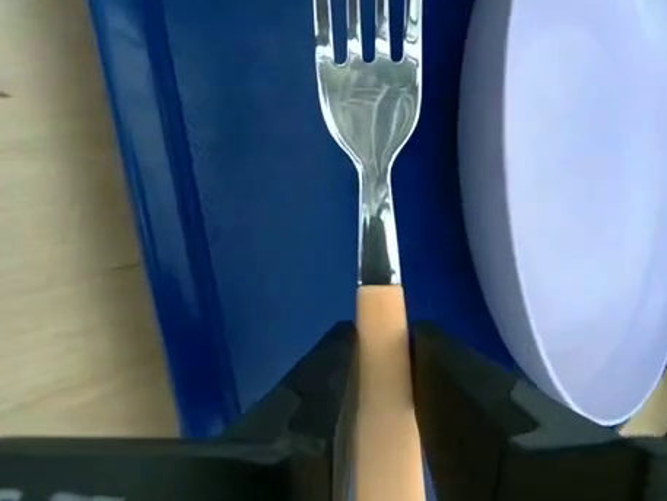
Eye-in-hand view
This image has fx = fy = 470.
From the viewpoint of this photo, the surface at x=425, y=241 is 170 millimeters away.
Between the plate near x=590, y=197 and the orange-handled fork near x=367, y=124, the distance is 200 millimeters.
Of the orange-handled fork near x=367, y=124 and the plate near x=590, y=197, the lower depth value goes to the orange-handled fork.
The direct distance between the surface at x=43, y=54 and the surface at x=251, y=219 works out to 58 millimeters.
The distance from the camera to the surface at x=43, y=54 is 94 millimeters.
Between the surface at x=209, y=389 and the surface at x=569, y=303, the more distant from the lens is the surface at x=569, y=303.
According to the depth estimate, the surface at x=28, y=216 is 93 millimeters from the camera.
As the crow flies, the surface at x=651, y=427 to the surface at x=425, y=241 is 352 millimeters.
